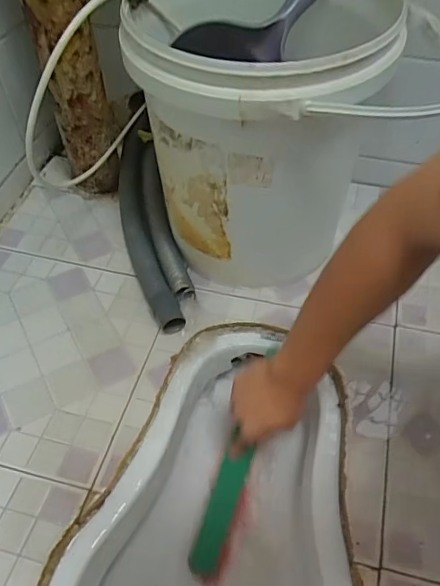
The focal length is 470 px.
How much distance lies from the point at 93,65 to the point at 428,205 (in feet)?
1.690

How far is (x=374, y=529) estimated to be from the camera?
0.450 metres

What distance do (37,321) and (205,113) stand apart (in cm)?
35.5

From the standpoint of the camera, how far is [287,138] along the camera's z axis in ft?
1.496

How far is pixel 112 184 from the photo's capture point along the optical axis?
0.784 meters

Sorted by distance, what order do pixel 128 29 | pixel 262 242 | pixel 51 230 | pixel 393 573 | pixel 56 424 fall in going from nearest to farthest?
pixel 393 573 < pixel 128 29 < pixel 56 424 < pixel 262 242 < pixel 51 230

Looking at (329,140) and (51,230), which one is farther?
(51,230)

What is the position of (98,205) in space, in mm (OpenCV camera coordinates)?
(-192, -135, 764)

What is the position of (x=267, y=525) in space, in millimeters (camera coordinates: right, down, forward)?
(61, 300, 579)

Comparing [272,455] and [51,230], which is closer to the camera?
[272,455]

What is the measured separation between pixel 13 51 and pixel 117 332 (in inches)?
16.62

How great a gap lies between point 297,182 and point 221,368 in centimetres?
26.7

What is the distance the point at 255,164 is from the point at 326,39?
0.695 feet

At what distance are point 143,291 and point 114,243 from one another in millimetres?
111

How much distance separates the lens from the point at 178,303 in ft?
2.028

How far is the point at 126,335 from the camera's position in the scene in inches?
24.03

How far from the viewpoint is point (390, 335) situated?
23.57 inches

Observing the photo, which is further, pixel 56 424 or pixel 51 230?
pixel 51 230

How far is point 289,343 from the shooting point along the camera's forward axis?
434 millimetres

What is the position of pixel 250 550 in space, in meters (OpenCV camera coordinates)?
(0.039, 0.326, 0.566)

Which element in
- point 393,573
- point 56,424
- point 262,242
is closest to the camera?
point 393,573

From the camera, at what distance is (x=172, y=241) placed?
2.240ft

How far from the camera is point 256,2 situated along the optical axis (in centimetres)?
63.4
